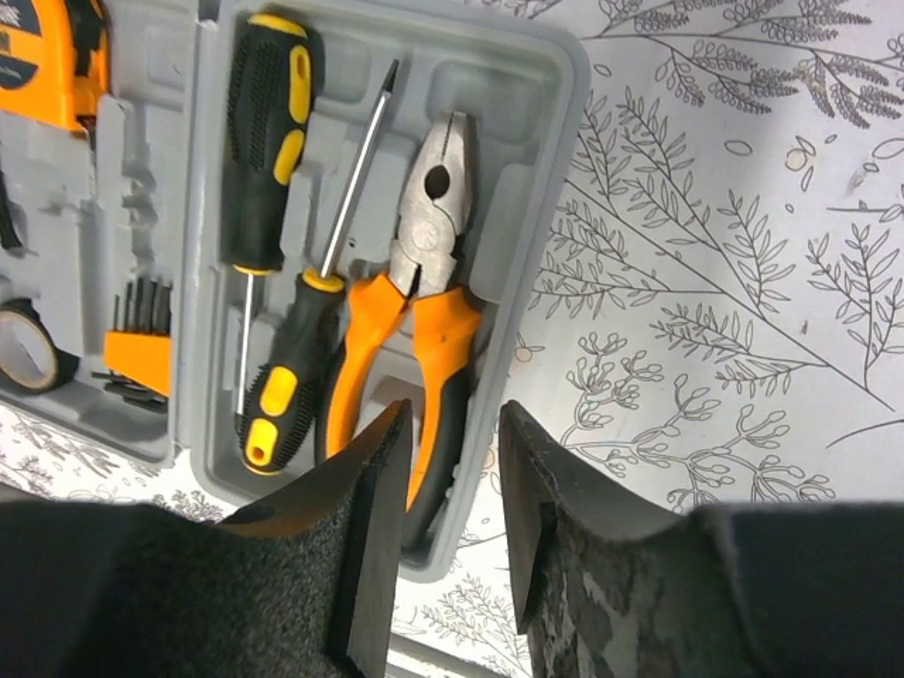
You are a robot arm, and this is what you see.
Would the gripper have to move left or right to meet the black-and-yellow screwdriver at [271, 91]? Reply in plain English. -> Aligning the TCP with the black-and-yellow screwdriver at [271, 91] requires a shift to the left.
my fingertips and the orange-handled pliers at [438, 197], less than 9 cm apart? True or false? -> True
how far ahead along the gripper direction is the black-and-yellow screwdriver at [271, 91]
[centimetres] Reply in plain English. -> The remaining forward travel before the fingers are even with the black-and-yellow screwdriver at [271, 91] is 9.3 cm.
